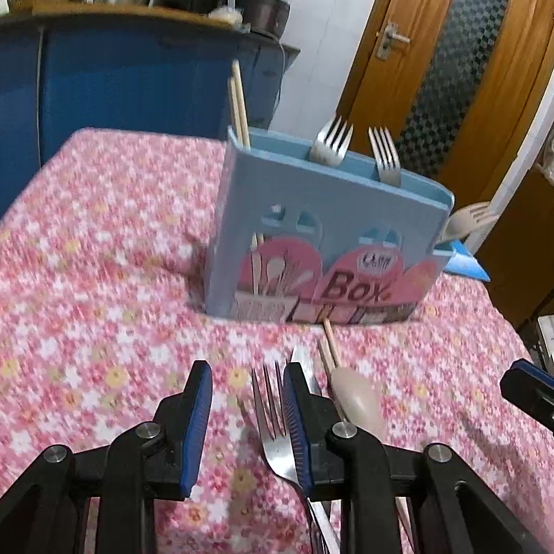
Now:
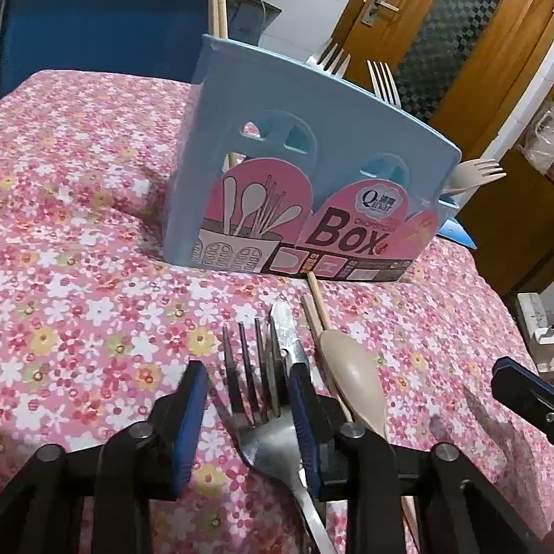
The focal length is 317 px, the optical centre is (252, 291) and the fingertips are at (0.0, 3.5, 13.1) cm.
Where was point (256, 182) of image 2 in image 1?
[276, 256]
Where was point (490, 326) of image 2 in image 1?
[498, 355]
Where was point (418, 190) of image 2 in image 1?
[411, 247]
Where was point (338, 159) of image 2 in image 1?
[340, 231]
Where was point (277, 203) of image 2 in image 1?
[294, 269]
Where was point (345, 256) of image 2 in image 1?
[355, 305]
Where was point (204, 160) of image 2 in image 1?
[238, 240]
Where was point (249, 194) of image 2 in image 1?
[271, 264]
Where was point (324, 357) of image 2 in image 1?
[334, 390]
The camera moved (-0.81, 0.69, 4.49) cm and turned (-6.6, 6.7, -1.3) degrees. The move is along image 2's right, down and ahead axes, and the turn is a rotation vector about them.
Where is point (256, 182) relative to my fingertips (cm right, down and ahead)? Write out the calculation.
In image 1: (276, 256)
Lens distortion: too large to triangulate
Estimated depth ≈ 13.7 cm
Right of the camera ≈ 0.2 cm
Down from the camera ≈ -4.9 cm
Offset = (right, down, depth) - fingertips = (0.2, -4.9, 13.7) - (0.0, 3.5, 13.1) = (0.2, -8.4, 0.6) cm
Would closing now pinch that exact spot? no
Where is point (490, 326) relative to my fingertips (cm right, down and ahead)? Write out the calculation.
In image 1: (498, 355)
Lens distortion: too large to triangulate
Estimated depth ≈ 24.8 cm
Right of the camera ≈ 23.7 cm
Down from the camera ≈ 3.5 cm
Offset = (right, down, depth) - fingertips = (23.7, 3.5, 24.8) - (0.0, 3.5, 13.1) = (23.7, 0.0, 11.7) cm
Would closing now pinch that exact spot? no
